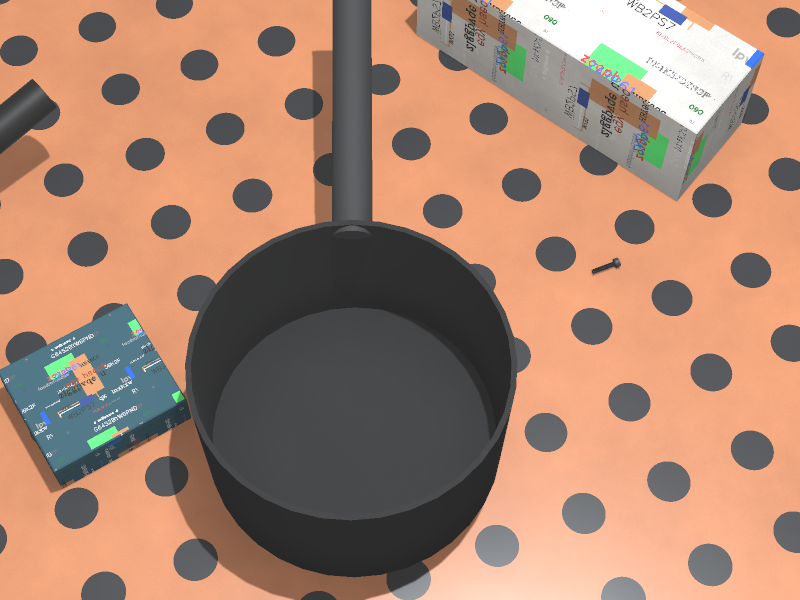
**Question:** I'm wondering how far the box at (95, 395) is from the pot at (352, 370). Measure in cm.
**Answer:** 14.5 centimeters.

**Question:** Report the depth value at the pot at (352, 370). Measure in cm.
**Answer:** 94.7 centimeters.

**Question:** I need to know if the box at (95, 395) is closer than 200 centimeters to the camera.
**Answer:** Yes.

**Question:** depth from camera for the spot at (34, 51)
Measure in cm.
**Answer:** 105.5 centimeters.

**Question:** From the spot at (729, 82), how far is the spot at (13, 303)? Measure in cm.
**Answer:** 43.5 centimeters.

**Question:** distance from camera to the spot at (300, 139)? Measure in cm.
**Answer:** 102.5 centimeters.

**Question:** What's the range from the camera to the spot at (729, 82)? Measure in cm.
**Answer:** 95.6 centimeters.

